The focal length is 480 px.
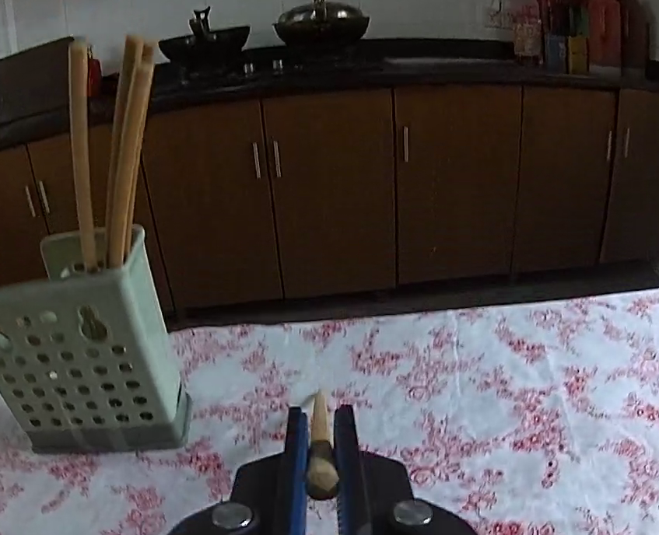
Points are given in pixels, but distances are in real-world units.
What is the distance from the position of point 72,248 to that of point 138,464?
0.505ft

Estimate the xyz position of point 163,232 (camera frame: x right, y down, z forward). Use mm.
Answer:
(-521, -117, 1447)

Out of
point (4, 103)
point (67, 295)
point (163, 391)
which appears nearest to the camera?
point (67, 295)

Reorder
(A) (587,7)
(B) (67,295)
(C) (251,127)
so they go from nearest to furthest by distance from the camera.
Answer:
1. (B) (67,295)
2. (C) (251,127)
3. (A) (587,7)

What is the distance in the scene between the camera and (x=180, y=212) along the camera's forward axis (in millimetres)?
1424

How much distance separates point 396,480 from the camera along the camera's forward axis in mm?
88

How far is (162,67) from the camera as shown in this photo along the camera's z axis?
170.1 cm

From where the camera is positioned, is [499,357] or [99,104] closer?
[499,357]

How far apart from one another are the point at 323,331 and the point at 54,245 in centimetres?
23.9

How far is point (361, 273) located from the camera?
5.198ft

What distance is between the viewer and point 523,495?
0.251 m

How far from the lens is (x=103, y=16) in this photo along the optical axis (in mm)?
1593

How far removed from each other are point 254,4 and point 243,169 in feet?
2.592

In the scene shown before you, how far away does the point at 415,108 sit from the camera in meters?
1.342

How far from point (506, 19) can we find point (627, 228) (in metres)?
0.991

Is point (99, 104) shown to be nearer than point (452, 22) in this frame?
Yes

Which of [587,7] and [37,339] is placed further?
[587,7]

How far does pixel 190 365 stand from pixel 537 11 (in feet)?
6.471

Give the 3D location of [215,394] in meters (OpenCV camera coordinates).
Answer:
(-0.088, 0.097, 0.352)

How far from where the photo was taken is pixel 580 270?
172.9 centimetres

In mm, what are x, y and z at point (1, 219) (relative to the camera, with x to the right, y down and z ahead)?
(-1113, -186, 1348)

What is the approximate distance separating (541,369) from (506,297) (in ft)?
4.374

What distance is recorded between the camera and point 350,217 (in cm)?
148.6
